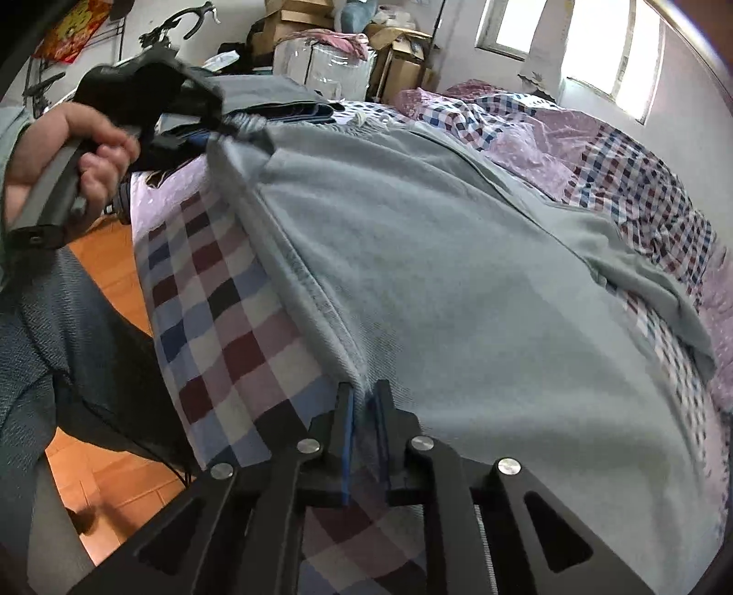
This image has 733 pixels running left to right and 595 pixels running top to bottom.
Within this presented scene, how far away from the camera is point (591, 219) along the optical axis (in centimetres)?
36.8

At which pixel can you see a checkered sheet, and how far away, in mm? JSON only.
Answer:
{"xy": [216, 293], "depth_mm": 173}

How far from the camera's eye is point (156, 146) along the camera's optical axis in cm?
17.4

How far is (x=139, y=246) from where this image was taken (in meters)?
0.219

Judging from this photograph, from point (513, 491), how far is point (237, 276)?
189 mm

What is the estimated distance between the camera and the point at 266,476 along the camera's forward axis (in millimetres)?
66

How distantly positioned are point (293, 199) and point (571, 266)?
0.253m

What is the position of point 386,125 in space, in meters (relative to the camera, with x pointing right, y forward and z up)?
(0.032, 0.296, 0.244)

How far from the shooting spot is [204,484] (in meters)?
0.056

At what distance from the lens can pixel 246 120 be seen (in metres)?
0.206

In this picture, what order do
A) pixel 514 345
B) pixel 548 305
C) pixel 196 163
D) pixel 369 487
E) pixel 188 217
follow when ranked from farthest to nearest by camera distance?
pixel 196 163 → pixel 188 217 → pixel 548 305 → pixel 514 345 → pixel 369 487

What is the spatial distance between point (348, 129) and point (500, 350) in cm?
28.2

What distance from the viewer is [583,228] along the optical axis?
346 mm

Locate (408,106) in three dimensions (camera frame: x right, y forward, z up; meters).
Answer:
(0.145, 0.674, 0.646)

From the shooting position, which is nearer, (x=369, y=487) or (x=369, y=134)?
(x=369, y=487)

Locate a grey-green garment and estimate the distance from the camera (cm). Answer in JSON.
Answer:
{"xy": [448, 293], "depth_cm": 16.3}

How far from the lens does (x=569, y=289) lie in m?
0.188

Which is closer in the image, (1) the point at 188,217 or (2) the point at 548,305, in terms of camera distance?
(2) the point at 548,305

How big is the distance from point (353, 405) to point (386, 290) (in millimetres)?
71
